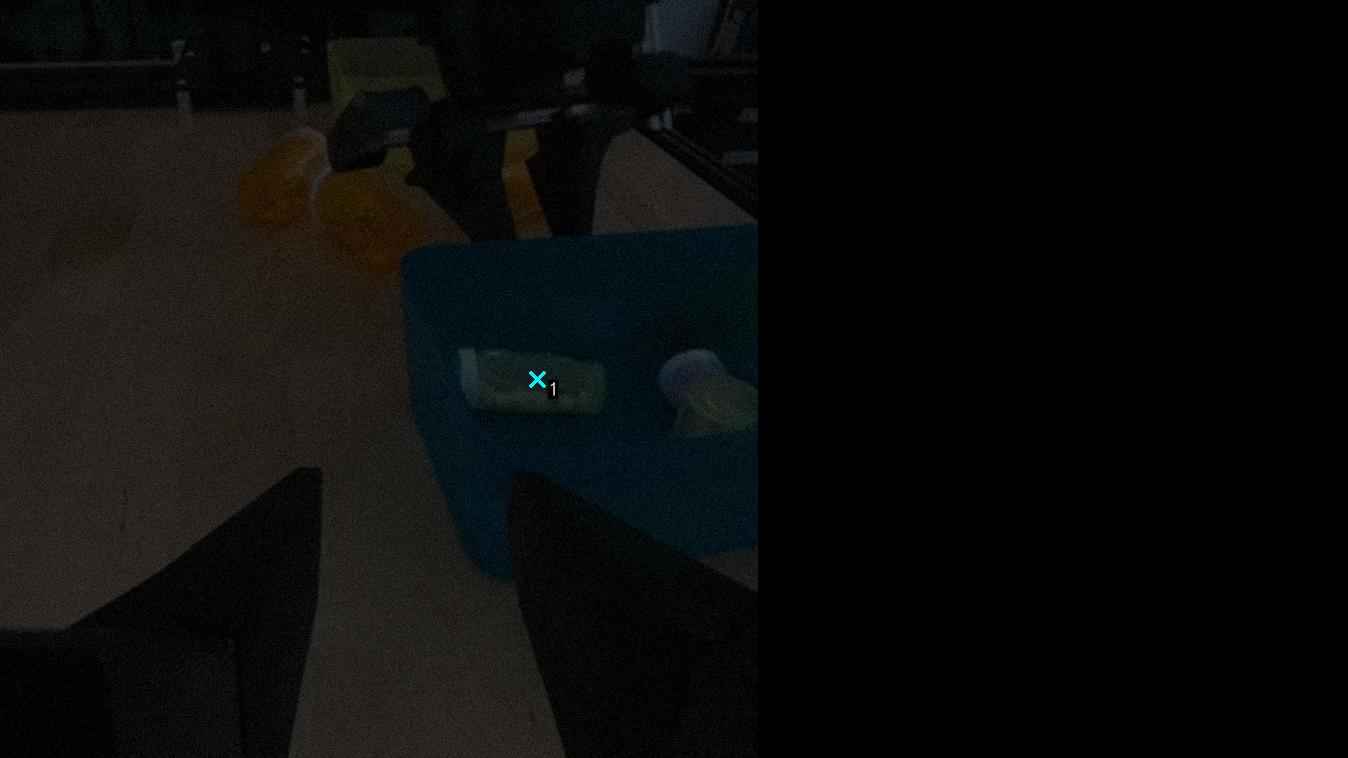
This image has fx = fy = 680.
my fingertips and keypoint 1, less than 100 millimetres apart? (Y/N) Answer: N
